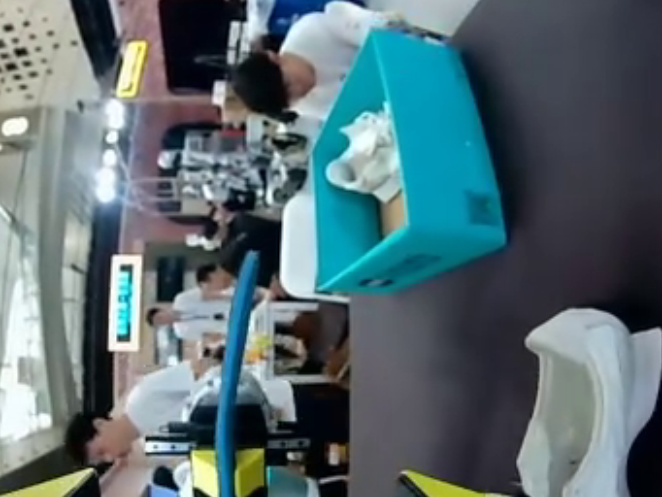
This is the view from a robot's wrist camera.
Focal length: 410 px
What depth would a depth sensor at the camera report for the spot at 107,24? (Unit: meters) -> ~5.26 meters
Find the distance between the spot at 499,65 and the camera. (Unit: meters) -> ~0.47 meters
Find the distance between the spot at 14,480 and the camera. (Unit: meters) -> ~3.99 meters
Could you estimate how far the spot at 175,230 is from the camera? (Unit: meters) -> ~6.63 meters
